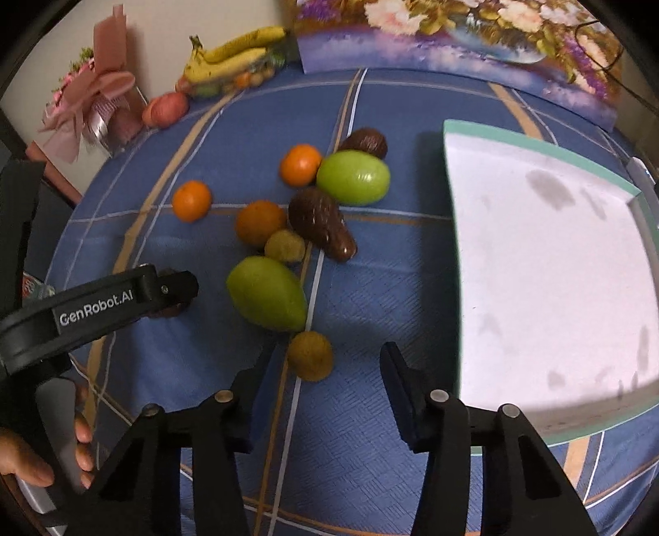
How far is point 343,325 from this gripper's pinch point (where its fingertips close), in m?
0.021

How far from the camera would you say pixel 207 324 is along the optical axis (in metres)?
0.161

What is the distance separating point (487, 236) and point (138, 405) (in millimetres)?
295

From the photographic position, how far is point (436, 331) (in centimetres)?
13.3

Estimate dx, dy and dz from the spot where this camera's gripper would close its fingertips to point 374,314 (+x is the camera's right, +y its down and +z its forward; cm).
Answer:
(2.5, -1.9, 1.5)

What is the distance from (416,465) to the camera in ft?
0.347

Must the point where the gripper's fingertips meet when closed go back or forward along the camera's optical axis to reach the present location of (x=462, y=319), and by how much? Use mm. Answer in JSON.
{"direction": "back", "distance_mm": 23}

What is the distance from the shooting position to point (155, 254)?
0.656ft

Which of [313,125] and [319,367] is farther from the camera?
[313,125]

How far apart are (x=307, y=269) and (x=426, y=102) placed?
234mm

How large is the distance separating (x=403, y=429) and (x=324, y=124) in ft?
0.849

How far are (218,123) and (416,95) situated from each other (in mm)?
259

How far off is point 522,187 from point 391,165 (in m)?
0.116

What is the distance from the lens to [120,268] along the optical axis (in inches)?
8.16

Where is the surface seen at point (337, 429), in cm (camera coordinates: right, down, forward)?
(0.5, 8.0, 12.3)

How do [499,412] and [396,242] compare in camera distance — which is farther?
[396,242]

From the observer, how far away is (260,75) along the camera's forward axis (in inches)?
11.65

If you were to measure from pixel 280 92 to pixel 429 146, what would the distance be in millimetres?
235

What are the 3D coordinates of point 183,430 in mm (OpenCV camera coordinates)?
(-47, 48, 62)

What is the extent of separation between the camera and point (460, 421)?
0.200 ft

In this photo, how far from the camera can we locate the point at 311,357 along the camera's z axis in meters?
0.124

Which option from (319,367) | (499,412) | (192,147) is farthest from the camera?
(192,147)

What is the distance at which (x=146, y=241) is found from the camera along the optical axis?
0.693 feet

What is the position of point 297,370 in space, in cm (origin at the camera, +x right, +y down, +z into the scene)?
(-1.6, 4.5, 12.7)

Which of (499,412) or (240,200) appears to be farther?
(240,200)

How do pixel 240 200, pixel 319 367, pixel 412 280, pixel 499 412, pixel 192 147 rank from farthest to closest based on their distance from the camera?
pixel 192 147 → pixel 240 200 → pixel 412 280 → pixel 319 367 → pixel 499 412

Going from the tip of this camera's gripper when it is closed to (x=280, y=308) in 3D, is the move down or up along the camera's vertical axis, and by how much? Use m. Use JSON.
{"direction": "up", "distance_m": 0.024}
